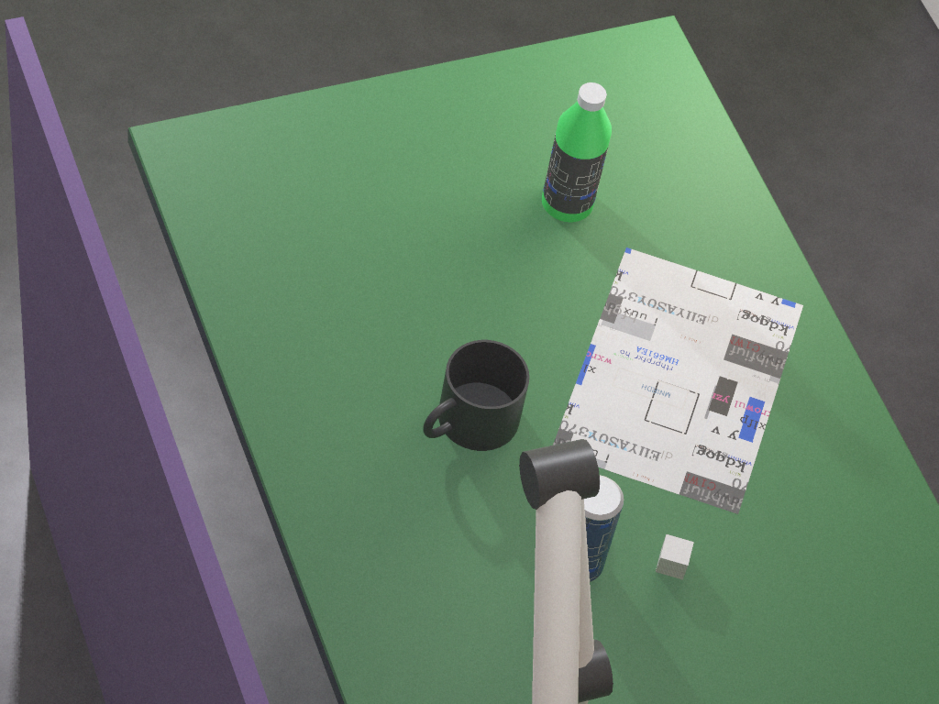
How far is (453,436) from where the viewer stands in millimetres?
2662

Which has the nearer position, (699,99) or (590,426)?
(590,426)

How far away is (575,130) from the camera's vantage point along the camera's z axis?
274.5 cm

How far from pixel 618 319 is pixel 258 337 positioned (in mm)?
402

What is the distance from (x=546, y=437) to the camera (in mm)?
2685

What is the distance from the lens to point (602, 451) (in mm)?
2683

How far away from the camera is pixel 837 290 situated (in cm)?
371.9

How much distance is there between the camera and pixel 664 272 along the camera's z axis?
283.2cm

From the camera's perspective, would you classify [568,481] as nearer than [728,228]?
Yes

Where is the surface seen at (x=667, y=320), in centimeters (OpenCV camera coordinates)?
(22.0, -3.5, 279.4)

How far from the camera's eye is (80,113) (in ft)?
12.305

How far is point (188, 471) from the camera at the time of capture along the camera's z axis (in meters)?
3.411

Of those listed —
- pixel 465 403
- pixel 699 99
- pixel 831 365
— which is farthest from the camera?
pixel 699 99

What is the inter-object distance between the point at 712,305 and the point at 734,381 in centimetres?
10.4

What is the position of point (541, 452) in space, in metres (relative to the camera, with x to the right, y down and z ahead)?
(0.064, 0.089, 2.219)

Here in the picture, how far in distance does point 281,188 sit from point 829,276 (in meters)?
1.167

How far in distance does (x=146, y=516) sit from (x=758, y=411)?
2.238ft

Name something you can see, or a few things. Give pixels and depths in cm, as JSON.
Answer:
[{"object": "bottle", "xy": [578, 157], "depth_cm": 276.6}, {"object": "mug", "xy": [480, 396], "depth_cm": 270.2}]
